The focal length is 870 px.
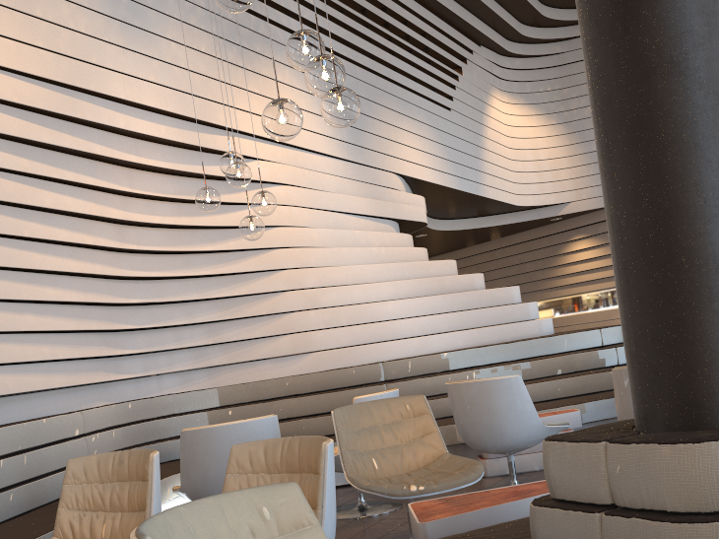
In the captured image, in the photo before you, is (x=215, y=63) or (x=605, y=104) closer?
(x=605, y=104)

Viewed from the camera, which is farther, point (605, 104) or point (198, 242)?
point (198, 242)

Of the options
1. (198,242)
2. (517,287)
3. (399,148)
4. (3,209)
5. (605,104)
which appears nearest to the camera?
(605,104)

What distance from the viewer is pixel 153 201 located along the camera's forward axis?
20.7ft

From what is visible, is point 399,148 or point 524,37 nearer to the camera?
point 399,148

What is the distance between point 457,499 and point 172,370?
12.4 feet

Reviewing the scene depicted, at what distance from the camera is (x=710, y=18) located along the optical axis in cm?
236

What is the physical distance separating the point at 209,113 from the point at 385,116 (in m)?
3.40

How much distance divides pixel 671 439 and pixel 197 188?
5.04 m

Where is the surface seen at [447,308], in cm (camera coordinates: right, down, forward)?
(82, 37, 817)

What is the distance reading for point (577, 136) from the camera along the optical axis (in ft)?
47.4

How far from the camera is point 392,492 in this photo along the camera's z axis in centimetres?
395

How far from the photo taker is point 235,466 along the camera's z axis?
318 centimetres

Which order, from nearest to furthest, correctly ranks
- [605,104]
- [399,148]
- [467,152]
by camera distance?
1. [605,104]
2. [399,148]
3. [467,152]

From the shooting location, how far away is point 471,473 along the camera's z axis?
13.5 feet

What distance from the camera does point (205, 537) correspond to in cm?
185

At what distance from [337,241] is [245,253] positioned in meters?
1.14

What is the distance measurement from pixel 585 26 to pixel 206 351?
16.6 ft

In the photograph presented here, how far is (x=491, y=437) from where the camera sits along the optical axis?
5.28 metres

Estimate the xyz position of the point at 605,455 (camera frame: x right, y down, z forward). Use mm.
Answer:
(648, 492, 2298)

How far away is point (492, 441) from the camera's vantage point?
5288 mm

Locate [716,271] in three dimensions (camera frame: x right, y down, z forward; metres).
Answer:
(0.90, 0.01, 2.28)

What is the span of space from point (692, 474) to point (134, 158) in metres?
4.68
